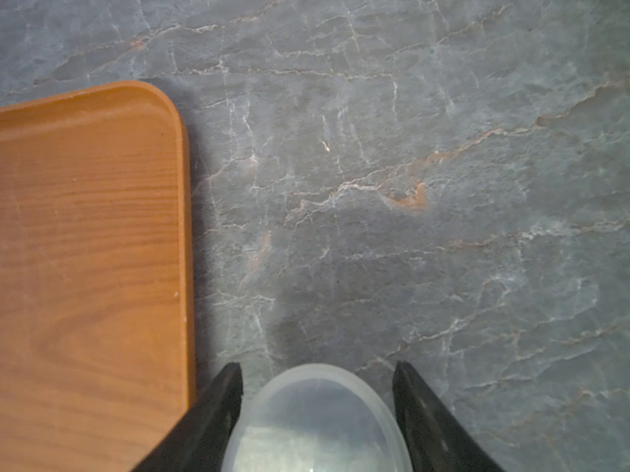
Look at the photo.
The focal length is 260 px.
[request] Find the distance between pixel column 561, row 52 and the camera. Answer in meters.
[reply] 0.126
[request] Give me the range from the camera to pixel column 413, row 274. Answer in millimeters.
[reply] 119
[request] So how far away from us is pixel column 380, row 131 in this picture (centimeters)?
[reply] 13.1
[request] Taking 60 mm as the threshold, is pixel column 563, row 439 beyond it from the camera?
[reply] yep
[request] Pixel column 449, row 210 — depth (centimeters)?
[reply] 12.1
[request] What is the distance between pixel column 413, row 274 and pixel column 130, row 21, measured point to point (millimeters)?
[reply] 215
